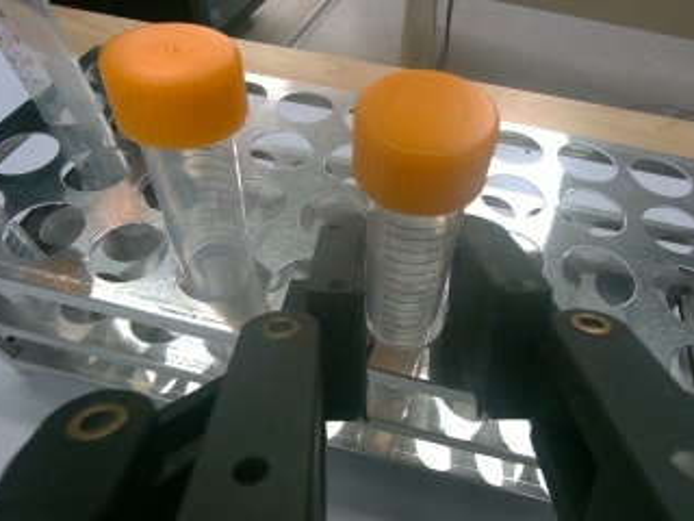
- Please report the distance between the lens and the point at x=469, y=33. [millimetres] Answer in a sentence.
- It's 1845mm away.
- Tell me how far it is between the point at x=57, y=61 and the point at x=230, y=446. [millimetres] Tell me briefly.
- 132mm
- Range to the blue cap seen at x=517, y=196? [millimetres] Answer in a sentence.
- I can't tell, because I don't see any blue cap.
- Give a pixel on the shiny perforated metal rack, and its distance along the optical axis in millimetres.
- x=610, y=218, 132mm
